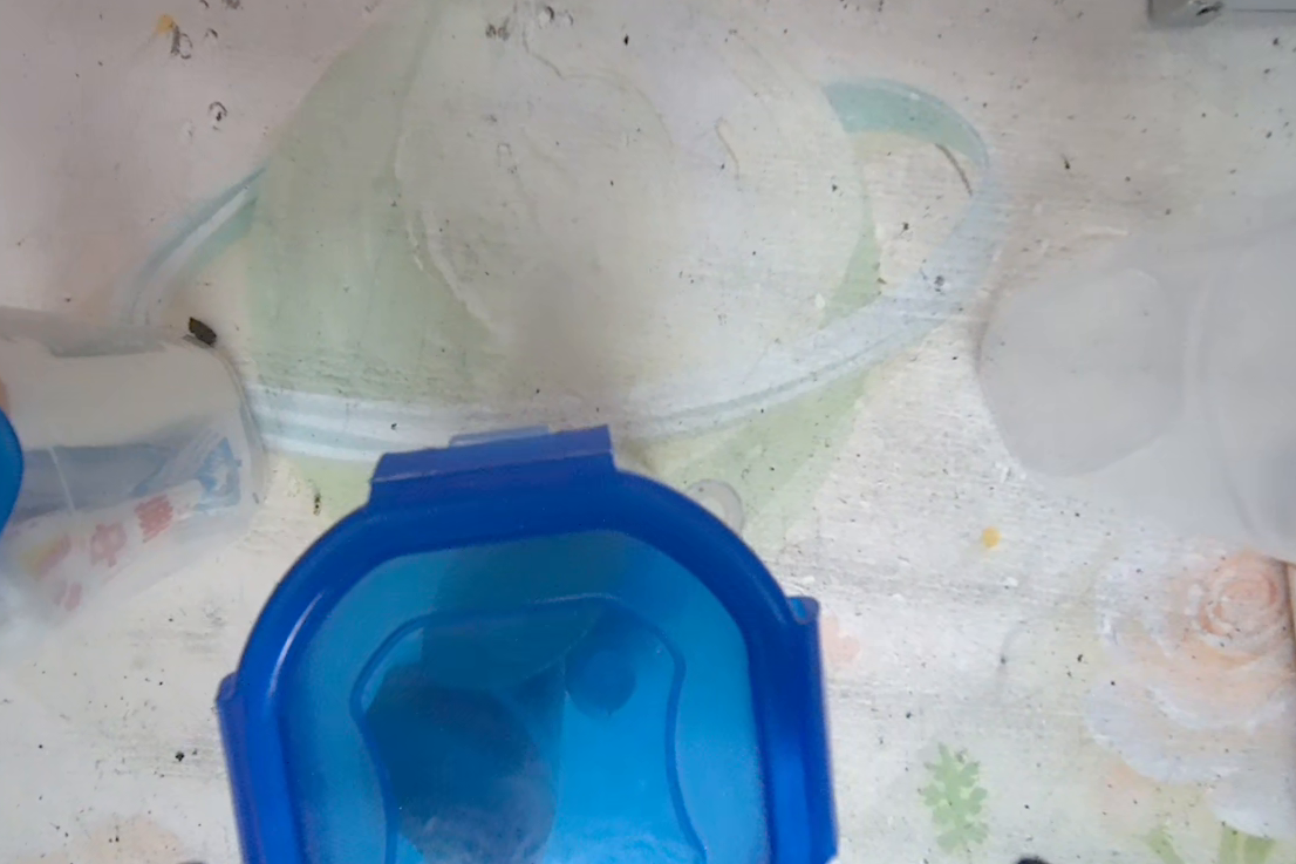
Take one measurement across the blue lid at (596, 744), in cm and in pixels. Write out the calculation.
Actual size ≈ 8.2 cm
Opposite edges: (234, 788), (822, 718)
Size in pixels = √((822 - 234)² + (788 - 718)²) = 592 px
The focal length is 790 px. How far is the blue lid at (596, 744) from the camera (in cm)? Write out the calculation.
Depth = focal length × actual size / size in pixels = 790 × 8.2 / 592 = 10.9 cm
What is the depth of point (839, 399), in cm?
25.3
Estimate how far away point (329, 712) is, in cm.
10.7
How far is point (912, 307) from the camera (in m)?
0.25
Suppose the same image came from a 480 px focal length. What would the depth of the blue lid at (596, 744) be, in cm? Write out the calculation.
Depth = focal length × actual size / size in pixels = 480 × 8.2 / 592 = 6.6 cm
